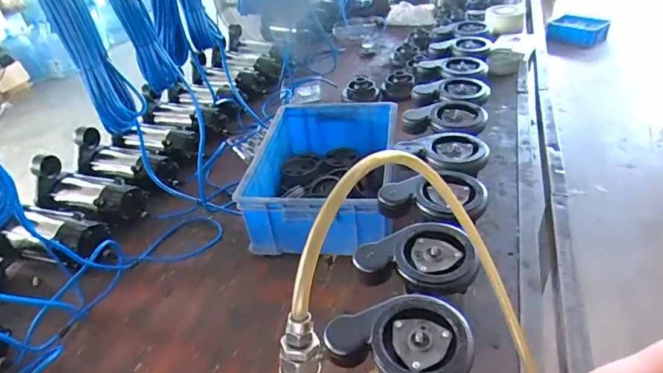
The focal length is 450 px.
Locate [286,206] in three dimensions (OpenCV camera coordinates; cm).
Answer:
(-8.3, 3.6, 82.6)

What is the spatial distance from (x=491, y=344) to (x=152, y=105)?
115.7 centimetres

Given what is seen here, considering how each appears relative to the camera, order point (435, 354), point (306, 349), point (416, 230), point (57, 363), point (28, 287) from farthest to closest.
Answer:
point (28, 287)
point (57, 363)
point (416, 230)
point (435, 354)
point (306, 349)

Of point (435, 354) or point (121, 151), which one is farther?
point (121, 151)

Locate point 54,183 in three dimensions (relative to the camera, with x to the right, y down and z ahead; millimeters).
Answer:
(-668, -8, 1080)

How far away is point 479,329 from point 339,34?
149.6 centimetres

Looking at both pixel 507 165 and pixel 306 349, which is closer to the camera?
pixel 306 349

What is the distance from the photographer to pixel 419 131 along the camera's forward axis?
3.061ft

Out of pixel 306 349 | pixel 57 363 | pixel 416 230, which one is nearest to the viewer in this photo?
pixel 306 349

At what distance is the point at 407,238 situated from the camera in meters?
0.649

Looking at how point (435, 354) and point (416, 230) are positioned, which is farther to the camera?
point (416, 230)

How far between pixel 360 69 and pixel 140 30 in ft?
3.687

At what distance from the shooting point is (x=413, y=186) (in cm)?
74.1

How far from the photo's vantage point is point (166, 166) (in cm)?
113.8

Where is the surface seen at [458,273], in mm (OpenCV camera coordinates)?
(162, 112, 575)

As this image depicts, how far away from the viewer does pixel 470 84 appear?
1.056 m

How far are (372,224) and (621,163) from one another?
2220mm

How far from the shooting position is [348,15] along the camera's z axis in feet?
6.694

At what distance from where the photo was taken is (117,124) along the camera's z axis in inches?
28.91

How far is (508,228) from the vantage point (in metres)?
0.896

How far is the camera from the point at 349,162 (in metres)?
1.113

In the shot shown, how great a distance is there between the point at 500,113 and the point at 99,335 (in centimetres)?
113.5

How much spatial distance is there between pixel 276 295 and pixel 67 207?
1.889 ft
